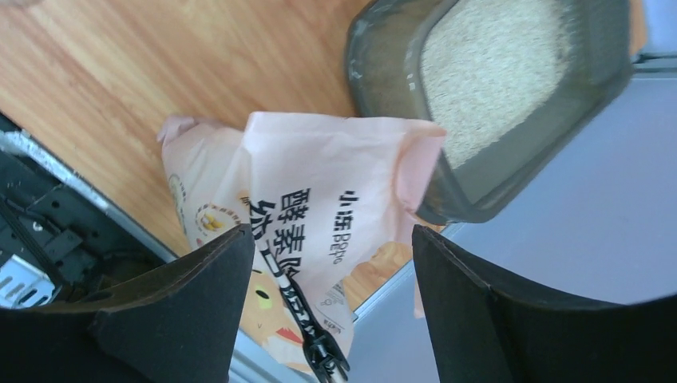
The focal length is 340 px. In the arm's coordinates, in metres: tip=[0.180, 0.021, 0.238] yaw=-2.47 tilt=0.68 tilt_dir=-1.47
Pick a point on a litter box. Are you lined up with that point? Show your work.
Litter box: pixel (401, 20)
Spot straight below the gripper: (285, 192)
Offset right in the image ≈ 0.119 m
Offset up in the image ≈ 0.107 m
Image right, in the arm's axes = (cos(yaw), sin(yaw)) = (cos(-2.47), sin(-2.47)) = (-0.783, -0.622)
Image up, in the arm's axes = (-sin(yaw), cos(yaw)) = (0.622, -0.783)
Move = offset right * image right + offset up * image up = 0.119 * (-0.783, -0.622) + 0.107 * (0.622, -0.783) = (-0.027, -0.158) m
New position = tip + move = (0.180, 0.021) + (-0.027, -0.158) = (0.153, -0.137) m
Distance to move = sqrt((-0.027)^2 + (-0.158)^2) = 0.160 m
Lined up (within 0.02 m)? 0.160 >= 0.02, so no
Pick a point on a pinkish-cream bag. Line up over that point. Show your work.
Pinkish-cream bag: pixel (318, 177)
Spot straight below the gripper: (285, 192)
Offset right in the image ≈ 0.021 m
Offset up in the image ≈ 0.007 m
Image right, in the arm's axes = (cos(yaw), sin(yaw)) = (cos(-2.47), sin(-2.47)) = (-0.783, -0.622)
Image up, in the arm's axes = (-sin(yaw), cos(yaw)) = (0.622, -0.783)
Move = offset right * image right + offset up * image up = 0.021 * (-0.783, -0.622) + 0.007 * (0.622, -0.783) = (-0.012, -0.019) m
New position = tip + move = (0.180, 0.021) + (-0.012, -0.019) = (0.168, 0.002) m
Distance to move = sqrt((-0.012)^2 + (-0.019)^2) = 0.022 m
Lined up before the move (within 0.02 m)? 0.022 >= 0.02, so no
